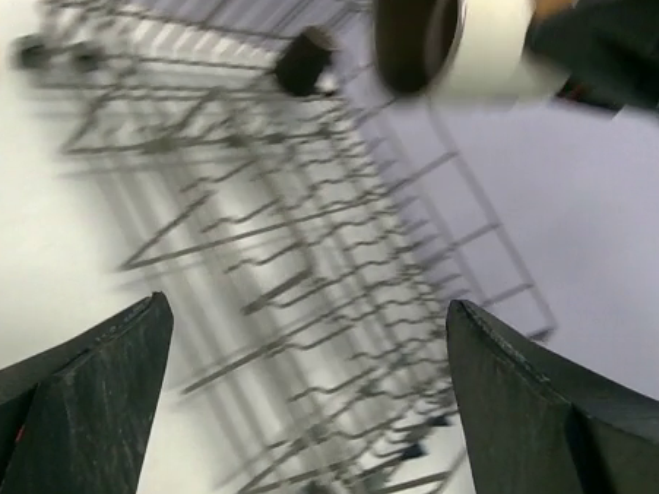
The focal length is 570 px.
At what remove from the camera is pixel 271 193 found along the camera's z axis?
2.238ft

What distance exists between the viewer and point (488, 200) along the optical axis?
869mm

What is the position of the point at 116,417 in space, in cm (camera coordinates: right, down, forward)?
(-4.2, 3.4, 11.3)

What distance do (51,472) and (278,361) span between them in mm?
494

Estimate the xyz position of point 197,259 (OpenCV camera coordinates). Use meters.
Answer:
(-0.128, 0.012, 0.557)

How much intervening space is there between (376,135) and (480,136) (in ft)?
0.520

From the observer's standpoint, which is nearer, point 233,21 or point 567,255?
point 233,21

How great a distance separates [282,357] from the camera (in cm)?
58.3

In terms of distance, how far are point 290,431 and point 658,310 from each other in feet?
1.691

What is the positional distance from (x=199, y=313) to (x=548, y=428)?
473 millimetres

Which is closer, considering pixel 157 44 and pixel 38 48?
pixel 38 48

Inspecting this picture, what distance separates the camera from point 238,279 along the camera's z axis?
0.585m

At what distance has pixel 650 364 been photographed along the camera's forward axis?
750 mm

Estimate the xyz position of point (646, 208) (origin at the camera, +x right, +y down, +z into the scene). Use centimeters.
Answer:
(41.5, -5.1, 74.2)

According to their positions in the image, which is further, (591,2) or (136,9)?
(136,9)

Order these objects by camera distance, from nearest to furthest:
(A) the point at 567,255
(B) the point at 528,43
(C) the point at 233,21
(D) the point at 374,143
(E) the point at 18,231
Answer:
1. (B) the point at 528,43
2. (E) the point at 18,231
3. (C) the point at 233,21
4. (A) the point at 567,255
5. (D) the point at 374,143

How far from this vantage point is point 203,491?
0.451 metres

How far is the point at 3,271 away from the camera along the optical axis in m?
0.415

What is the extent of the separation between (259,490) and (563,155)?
603 mm

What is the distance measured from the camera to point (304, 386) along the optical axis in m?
0.585

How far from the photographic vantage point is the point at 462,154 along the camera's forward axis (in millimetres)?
888

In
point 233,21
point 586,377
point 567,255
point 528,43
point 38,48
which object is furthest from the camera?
point 567,255

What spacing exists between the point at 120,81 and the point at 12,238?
22.9 centimetres
